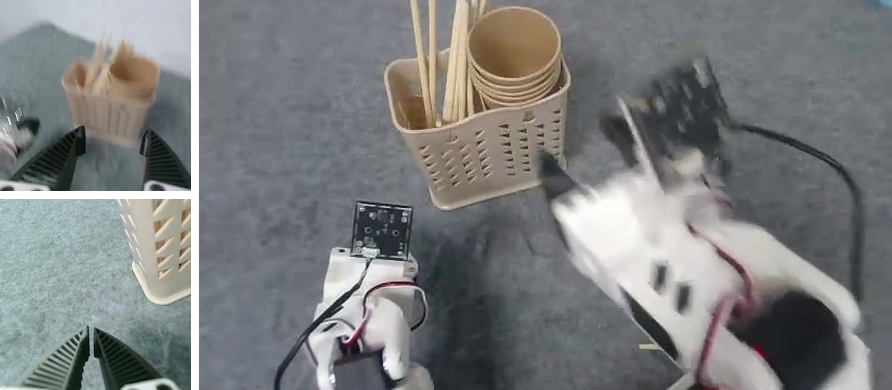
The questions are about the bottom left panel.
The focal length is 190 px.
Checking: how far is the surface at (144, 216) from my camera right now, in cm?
~9.9 cm.
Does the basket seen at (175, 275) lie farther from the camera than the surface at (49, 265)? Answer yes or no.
No.
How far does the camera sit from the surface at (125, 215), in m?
~0.127 m.
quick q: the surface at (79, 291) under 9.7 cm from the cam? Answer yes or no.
No.
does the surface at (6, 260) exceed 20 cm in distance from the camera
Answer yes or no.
Yes.
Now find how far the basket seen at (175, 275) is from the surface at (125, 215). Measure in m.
~0.056 m.
